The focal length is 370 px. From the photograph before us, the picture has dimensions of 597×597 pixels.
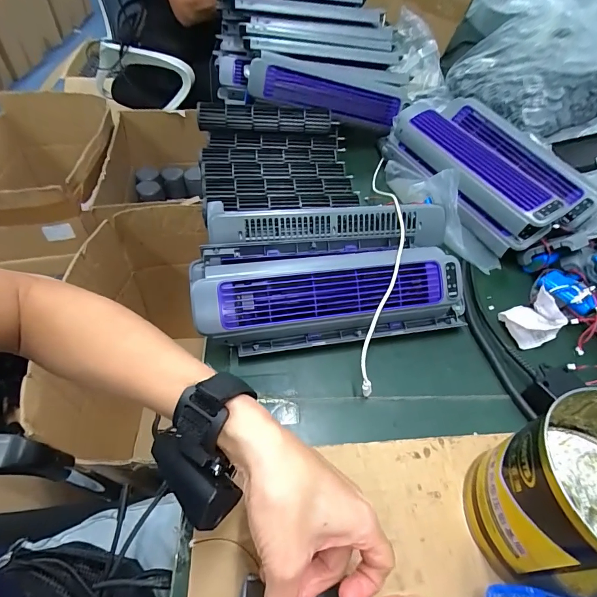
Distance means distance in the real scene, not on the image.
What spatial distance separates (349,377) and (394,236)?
0.614ft

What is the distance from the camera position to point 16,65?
180.7cm

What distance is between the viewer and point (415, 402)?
38.6 cm

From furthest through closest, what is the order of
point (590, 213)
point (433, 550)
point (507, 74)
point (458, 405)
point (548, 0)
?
point (507, 74)
point (548, 0)
point (590, 213)
point (458, 405)
point (433, 550)

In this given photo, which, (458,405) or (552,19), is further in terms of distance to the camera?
(552,19)

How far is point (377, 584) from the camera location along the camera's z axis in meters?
0.232

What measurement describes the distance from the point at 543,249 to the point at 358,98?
375 millimetres

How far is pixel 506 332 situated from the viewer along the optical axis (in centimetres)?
45.1

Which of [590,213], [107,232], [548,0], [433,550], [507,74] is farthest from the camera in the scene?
[107,232]

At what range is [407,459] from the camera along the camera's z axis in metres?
0.340

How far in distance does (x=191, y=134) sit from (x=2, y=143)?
1.877ft

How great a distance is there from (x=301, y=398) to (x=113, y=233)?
0.689 meters

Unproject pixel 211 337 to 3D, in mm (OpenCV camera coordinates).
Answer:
(-88, 39, 374)

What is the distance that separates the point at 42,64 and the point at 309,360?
230.1cm

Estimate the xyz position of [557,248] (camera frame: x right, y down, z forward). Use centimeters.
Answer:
(33.5, -6.5, 47.8)

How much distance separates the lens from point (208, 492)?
0.234m

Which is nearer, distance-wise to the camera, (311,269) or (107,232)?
(311,269)

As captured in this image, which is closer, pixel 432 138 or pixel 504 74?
pixel 432 138

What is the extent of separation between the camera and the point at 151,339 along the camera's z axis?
0.856 feet

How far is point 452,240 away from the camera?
50.2 cm

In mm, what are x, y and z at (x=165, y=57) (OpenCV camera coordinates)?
(-336, -609, 932)

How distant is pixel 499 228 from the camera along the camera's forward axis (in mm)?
529

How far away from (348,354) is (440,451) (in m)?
0.129
